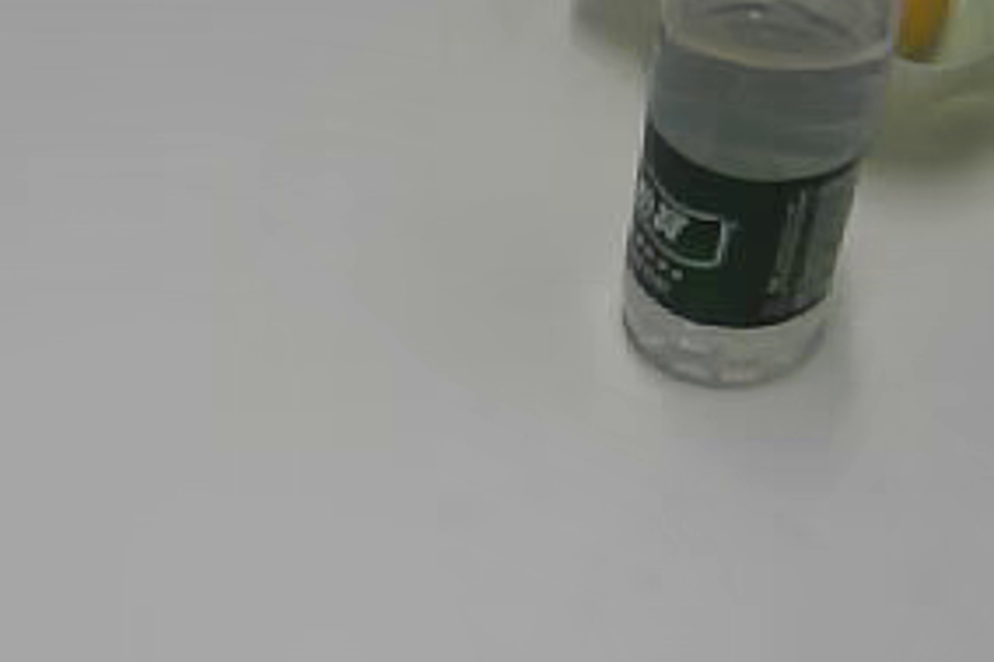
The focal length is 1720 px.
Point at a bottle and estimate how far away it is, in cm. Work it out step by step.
Position in the image: (775, 43)
Edges: (664, 32), (882, 80)
Apparent size = √((882 − 664)² + (80 − 32)²) = 223 px
Actual size ≈ 5.5 cm
Depth = focal length × actual size / apparent size = 1720 × 5.5 / 223 = 42.4 cm
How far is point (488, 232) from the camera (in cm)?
53.0
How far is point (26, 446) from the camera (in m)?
0.467
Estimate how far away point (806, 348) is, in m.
0.490
